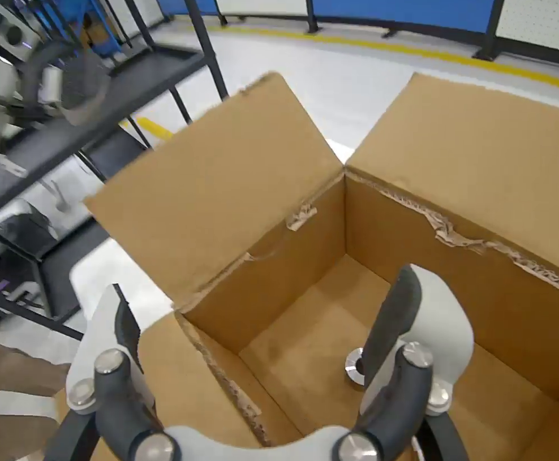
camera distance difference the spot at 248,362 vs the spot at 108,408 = 279 millimetres
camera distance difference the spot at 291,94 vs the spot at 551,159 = 72 millimetres
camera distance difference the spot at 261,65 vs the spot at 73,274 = 1896 millimetres
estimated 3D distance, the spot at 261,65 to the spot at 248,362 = 2594 millimetres
